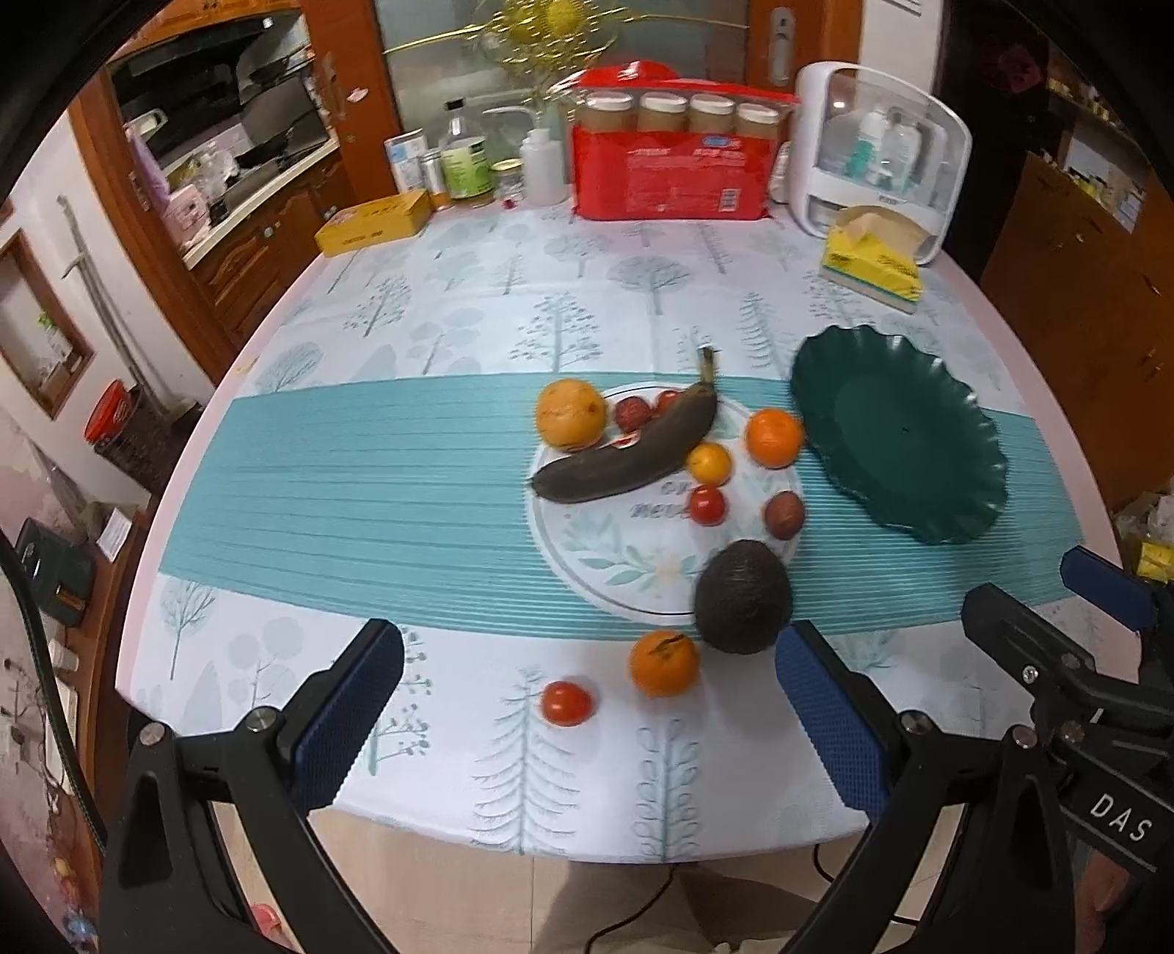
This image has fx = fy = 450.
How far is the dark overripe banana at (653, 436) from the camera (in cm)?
30.5
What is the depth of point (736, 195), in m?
0.503
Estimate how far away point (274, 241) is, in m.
1.150
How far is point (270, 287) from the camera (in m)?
1.185
